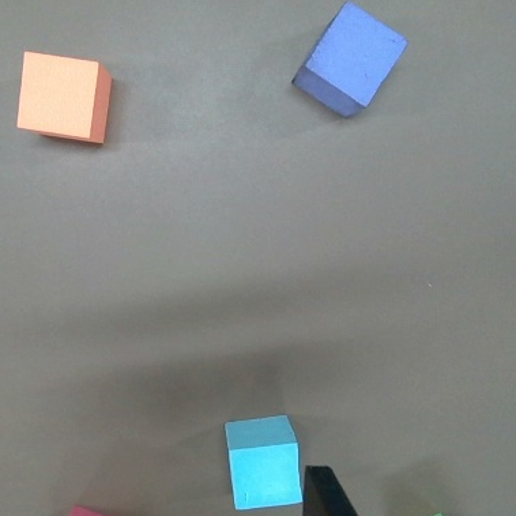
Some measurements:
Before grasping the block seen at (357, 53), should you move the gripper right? Yes
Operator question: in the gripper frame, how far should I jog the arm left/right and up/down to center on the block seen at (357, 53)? 5.7in right, 8.5in up
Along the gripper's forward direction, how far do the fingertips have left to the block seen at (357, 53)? 10.5in
